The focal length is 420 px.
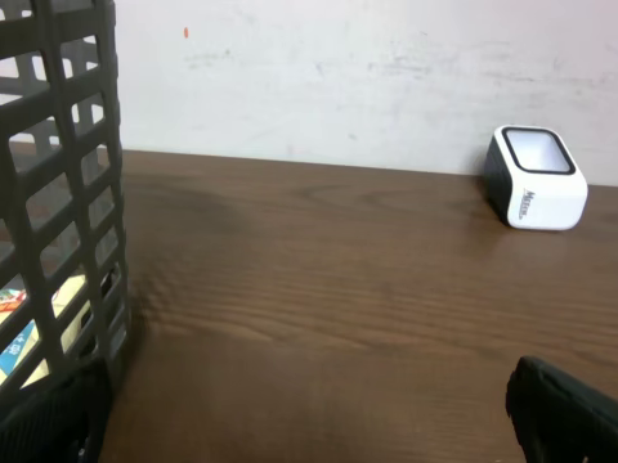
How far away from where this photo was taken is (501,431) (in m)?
0.267

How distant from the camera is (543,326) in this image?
348 millimetres

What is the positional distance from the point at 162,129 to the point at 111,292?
1.278ft

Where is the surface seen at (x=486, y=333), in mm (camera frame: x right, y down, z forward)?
(143, 83, 338)

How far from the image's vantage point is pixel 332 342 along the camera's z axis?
0.321 m

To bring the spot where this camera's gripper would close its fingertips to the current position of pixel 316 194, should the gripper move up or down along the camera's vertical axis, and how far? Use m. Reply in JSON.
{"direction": "up", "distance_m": 0.080}

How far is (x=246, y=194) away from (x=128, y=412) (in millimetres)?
300

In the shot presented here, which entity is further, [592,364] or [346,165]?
[346,165]

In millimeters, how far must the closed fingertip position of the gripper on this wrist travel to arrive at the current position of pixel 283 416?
192

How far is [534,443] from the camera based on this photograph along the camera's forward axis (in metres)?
0.084

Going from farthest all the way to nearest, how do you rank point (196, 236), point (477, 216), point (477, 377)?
point (477, 216) → point (196, 236) → point (477, 377)

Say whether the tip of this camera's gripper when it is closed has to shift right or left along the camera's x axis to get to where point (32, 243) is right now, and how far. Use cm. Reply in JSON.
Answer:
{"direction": "left", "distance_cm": 10.4}

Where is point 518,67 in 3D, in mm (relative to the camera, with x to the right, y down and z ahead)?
(262, -206, 522)

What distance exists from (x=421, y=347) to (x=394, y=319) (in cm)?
3.3

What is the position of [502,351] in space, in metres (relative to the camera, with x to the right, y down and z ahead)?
(0.150, 0.093, 0.323)

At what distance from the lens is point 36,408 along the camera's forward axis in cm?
7.1

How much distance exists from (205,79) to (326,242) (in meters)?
0.284

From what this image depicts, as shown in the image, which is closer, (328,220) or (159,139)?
(328,220)

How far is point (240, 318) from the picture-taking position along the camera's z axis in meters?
0.337

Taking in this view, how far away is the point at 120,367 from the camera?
0.284 metres

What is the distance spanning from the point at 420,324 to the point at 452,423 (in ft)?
0.287

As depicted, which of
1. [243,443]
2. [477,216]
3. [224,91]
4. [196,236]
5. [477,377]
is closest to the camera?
[243,443]

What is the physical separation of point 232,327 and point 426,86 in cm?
39.5

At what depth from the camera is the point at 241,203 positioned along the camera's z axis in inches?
19.44

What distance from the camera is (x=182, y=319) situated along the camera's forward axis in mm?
332

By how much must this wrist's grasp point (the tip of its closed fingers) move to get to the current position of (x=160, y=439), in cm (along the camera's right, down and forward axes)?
(-8.8, 9.1, 15.3)
